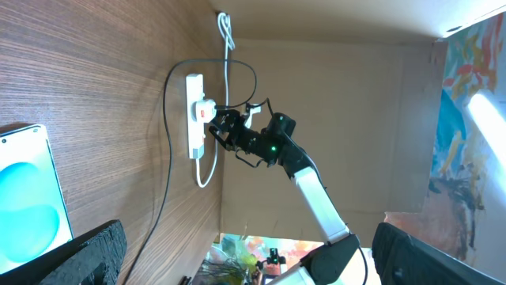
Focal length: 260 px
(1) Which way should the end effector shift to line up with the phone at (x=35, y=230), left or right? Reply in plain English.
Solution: Relative to the end effector, the phone at (x=35, y=230) falls on the left.
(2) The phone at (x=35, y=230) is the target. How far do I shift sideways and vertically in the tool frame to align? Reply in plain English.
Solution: To center the phone at (x=35, y=230) on the tool axis, the gripper moves 0.198 m to the left and 0.101 m down.
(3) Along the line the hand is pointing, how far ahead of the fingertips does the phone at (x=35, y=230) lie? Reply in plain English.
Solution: Counting only the direction the gripper points, the phone at (x=35, y=230) is ahead of the jaw tips by 0.102 m.
